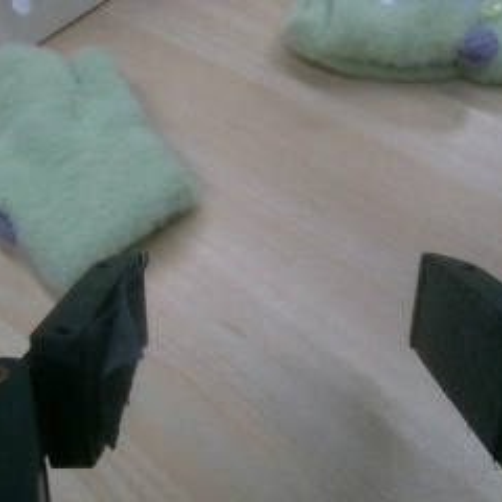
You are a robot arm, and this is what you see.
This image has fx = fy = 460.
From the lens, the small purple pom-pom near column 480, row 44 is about 7 inches away.
